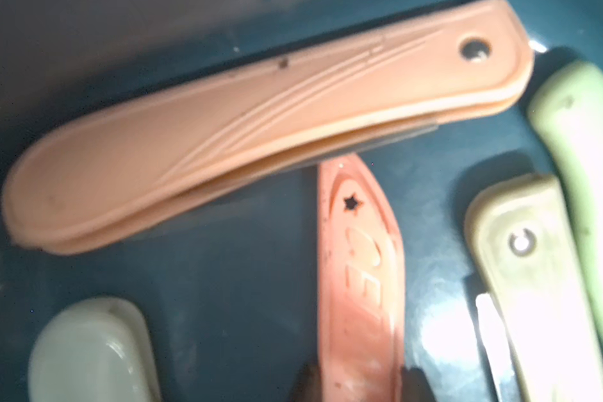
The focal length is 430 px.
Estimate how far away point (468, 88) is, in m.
0.078
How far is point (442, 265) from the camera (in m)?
0.095
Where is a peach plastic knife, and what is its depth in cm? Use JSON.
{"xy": [145, 159], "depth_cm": 7.8}
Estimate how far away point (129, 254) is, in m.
0.088
